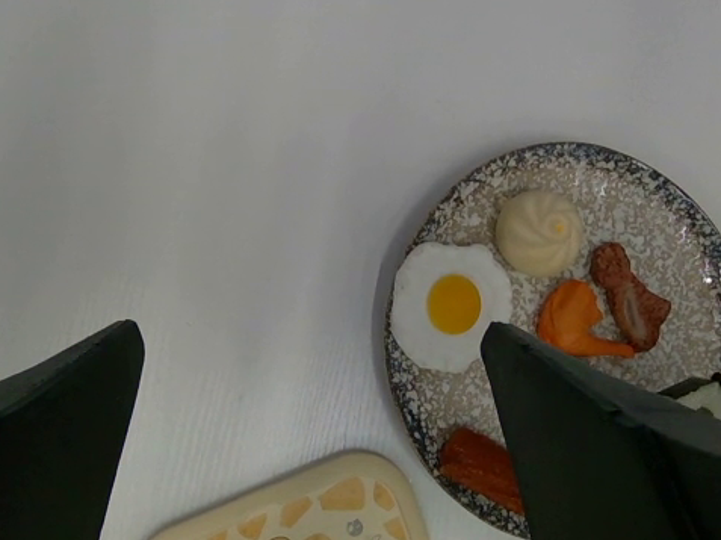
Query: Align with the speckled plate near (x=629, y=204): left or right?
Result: Right
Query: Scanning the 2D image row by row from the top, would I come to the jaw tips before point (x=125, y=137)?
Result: No
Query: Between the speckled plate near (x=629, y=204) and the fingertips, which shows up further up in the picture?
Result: The speckled plate near (x=629, y=204)
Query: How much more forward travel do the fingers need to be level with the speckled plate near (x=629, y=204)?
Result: 0.232 metres
